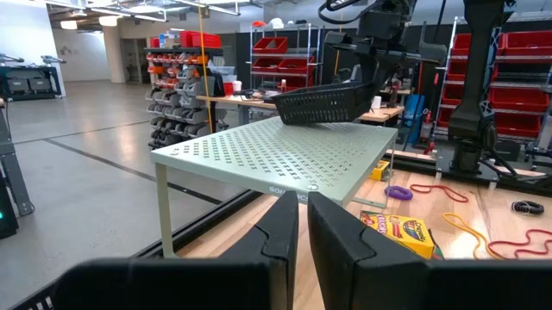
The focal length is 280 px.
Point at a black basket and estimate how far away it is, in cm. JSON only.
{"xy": [334, 102], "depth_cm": 43.7}
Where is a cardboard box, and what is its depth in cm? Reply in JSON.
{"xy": [405, 229], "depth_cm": 41.1}
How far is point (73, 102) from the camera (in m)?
5.412
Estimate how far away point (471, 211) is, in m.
0.521
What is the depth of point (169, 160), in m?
0.312
